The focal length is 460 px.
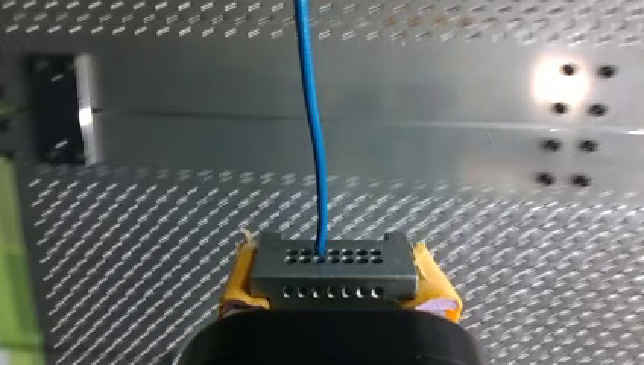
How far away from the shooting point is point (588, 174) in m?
0.394

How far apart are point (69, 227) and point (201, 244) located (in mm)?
135

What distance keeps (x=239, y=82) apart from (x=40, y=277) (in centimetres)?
29.9

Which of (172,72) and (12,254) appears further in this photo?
(12,254)

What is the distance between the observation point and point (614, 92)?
373mm

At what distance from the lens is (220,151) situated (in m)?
0.420

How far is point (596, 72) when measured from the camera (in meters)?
0.370

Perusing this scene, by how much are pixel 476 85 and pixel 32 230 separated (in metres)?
0.447

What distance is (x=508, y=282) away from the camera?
1.412 feet

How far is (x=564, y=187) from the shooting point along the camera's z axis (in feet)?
1.311

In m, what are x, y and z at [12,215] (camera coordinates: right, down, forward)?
(-0.313, 0.020, 0.461)

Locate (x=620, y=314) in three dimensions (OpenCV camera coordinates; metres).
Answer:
(0.278, 0.111, 0.429)

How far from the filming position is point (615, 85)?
0.371 metres

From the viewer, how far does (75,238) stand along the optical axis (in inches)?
18.15

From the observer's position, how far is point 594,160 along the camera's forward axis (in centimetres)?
39.0

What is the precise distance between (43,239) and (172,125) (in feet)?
0.617

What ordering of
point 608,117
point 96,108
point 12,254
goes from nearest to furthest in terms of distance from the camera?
point 608,117 < point 96,108 < point 12,254

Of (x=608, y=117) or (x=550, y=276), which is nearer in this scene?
(x=608, y=117)

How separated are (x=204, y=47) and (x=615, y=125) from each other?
35.2 cm

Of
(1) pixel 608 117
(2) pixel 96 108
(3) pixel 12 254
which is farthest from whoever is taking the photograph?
(3) pixel 12 254

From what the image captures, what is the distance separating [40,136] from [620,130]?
51.4 cm

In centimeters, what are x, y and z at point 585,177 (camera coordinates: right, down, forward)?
(22.5, -1.6, 39.5)

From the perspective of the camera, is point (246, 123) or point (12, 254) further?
point (12, 254)
